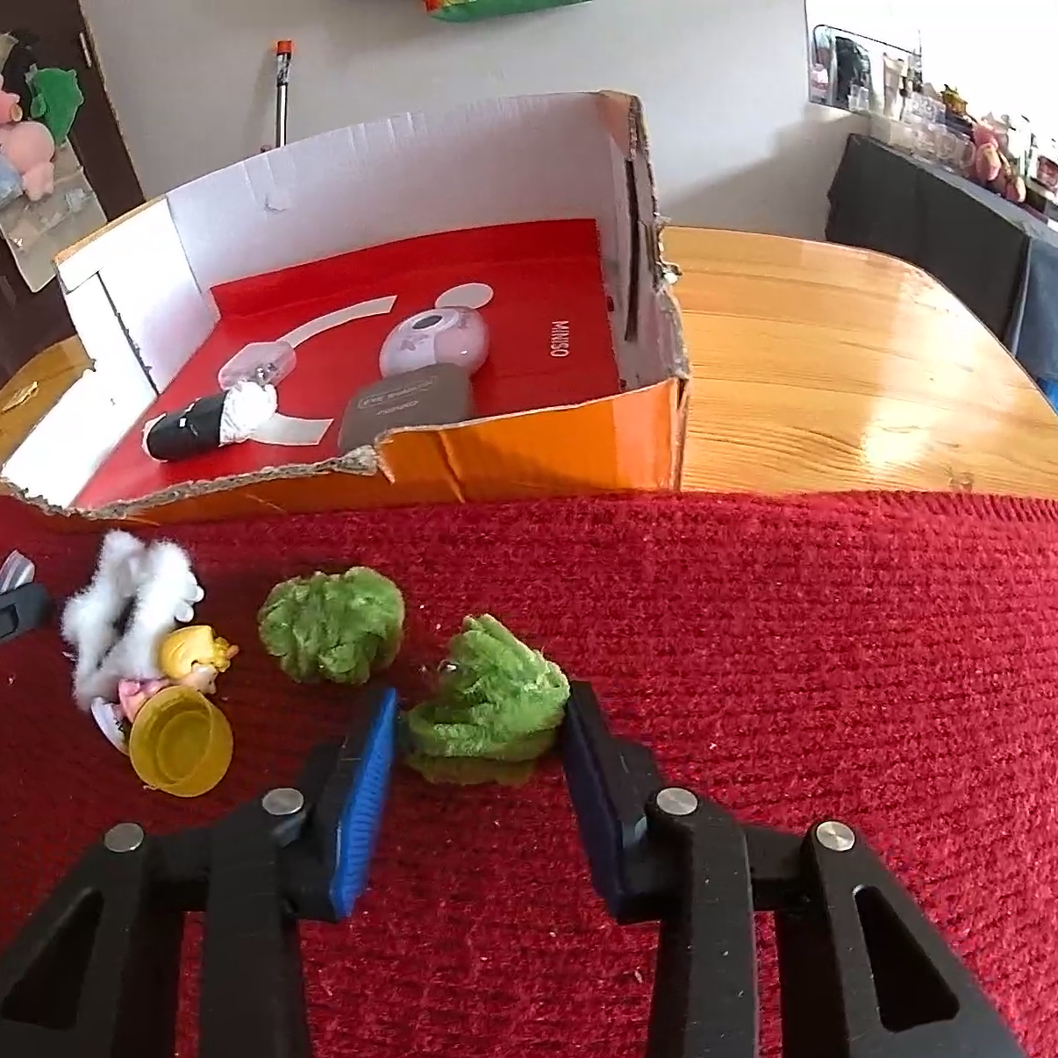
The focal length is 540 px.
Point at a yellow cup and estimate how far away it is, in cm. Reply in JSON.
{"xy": [179, 742], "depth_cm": 13.1}
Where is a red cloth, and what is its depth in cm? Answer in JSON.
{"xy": [925, 695], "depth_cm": 10.4}
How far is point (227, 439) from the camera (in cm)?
20.7
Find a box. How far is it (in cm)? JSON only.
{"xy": [150, 287], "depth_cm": 25.8}
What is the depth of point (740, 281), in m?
0.266
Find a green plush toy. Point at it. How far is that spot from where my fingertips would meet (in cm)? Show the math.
Where the fingertips would meet: pixel (478, 710), depth ~ 12.9 cm
Green plush toy: pixel (330, 627), depth ~ 12.7 cm
Ahead = object depth - fingertip depth = 12.7 - 12.9 = -0.2 cm
Right of the fingertips ~ -3.6 cm
Down from the fingertips ~ -2.0 cm
Straight-line distance = sqrt(ahead**2 + right**2 + down**2) = sqrt((-0.2)**2 + (-3.6)**2 + (-2.0)**2) = 4.1 cm
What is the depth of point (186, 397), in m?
0.263
